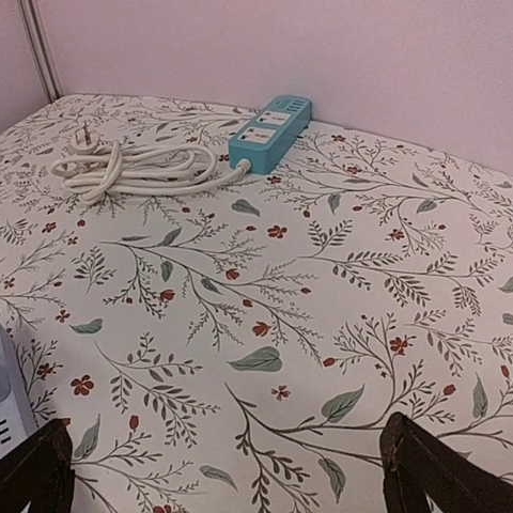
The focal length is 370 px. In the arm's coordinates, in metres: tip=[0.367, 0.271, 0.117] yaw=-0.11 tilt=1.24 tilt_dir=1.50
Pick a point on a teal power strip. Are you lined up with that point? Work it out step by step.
Teal power strip: at (266, 138)
Going straight down, the gripper lands at: (247, 496)
Gap right in the picture ≈ 0.042 m
Gap up in the picture ≈ 0.327 m
Picture right, in the arm's axes = (cos(yaw), sin(yaw)) = (cos(-0.11), sin(-0.11)) = (0.994, -0.110)
Picture up, in the arm's axes = (-sin(yaw), cos(yaw)) = (0.110, 0.994)
Move = gap right * picture right + gap up * picture up = 0.042 * (0.994, -0.110) + 0.327 * (0.110, 0.994) = (0.078, 0.320) m
Goal = tip + move = (0.367, 0.271) + (0.078, 0.320) = (0.445, 0.591) m
Length of the move = sqrt(0.078^2 + 0.320^2) = 0.329 m
Lined up (within 0.02 m)? 0.329 >= 0.02, so no
